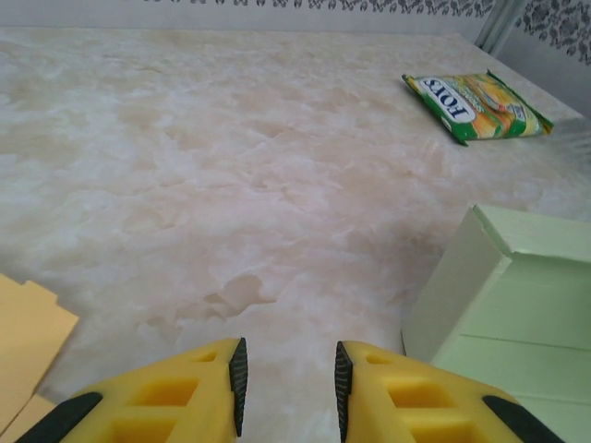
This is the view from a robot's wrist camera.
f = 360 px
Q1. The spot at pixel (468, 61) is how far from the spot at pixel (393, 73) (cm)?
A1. ~18.9 cm

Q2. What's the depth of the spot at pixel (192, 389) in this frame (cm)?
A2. ~7.1 cm

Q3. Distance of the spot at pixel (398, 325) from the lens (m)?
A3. ~0.244 m

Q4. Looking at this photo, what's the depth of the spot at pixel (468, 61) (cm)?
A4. ~61.3 cm

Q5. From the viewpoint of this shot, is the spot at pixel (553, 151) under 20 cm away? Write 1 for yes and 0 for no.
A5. 0

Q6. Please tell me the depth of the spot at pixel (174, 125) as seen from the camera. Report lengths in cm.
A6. ~35.0 cm

